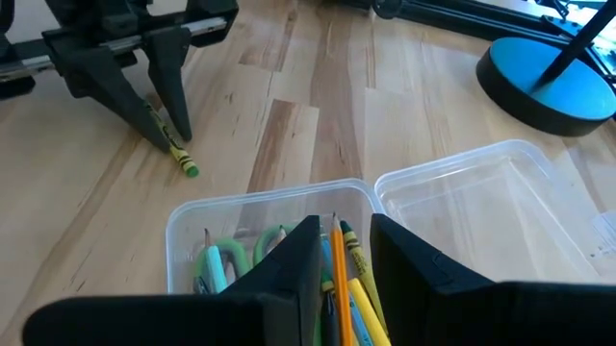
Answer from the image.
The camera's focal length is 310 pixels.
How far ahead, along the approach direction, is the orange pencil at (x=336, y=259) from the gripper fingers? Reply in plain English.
The fingertips would come level with the orange pencil at (x=336, y=259) after a forward move of 5.8 centimeters.
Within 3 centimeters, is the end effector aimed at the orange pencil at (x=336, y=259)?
No
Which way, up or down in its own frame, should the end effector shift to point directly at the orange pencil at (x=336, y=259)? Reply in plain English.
In the gripper's own frame, pointing straight at the orange pencil at (x=336, y=259) requires the gripper to move down.
